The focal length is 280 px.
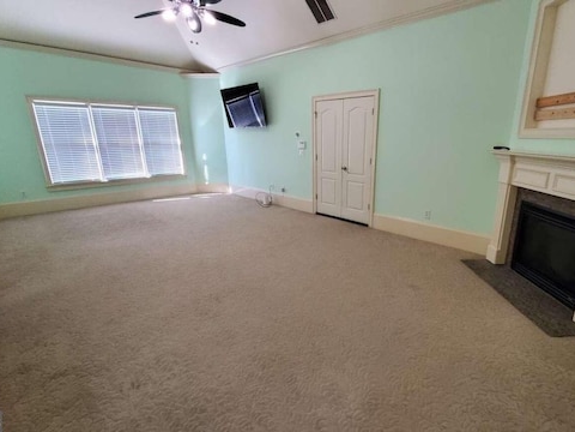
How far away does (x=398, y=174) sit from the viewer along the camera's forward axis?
3.89 m

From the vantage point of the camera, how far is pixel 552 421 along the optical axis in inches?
49.6

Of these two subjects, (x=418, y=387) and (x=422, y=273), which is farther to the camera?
(x=422, y=273)

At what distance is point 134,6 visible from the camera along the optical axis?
520 centimetres

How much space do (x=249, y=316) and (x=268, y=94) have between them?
15.4 ft

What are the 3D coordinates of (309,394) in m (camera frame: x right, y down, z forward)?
(0.14, 1.02, 1.59)

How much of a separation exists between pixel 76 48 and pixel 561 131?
7.74 m

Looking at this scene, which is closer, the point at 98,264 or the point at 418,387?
the point at 418,387

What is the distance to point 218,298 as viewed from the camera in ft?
8.70

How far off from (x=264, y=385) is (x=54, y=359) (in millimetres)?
1439

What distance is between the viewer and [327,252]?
3.52 m

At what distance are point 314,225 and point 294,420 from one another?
3404mm

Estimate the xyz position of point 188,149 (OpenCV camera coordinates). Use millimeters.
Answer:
(-2444, -1706, 7487)

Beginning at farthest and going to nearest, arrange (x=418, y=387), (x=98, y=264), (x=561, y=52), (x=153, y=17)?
(x=153, y=17) → (x=98, y=264) → (x=561, y=52) → (x=418, y=387)

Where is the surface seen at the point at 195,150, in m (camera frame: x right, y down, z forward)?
(-2.28, -1.69, 7.53)

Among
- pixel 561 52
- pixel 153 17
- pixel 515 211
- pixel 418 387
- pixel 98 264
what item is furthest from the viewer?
pixel 153 17

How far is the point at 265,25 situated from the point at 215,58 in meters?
2.02

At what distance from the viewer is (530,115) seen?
8.28ft

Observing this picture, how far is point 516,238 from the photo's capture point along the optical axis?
274 centimetres

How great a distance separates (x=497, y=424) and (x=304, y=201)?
450 centimetres

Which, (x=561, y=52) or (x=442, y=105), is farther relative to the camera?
(x=442, y=105)

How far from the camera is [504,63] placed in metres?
2.68

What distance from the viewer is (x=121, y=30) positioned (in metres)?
5.64
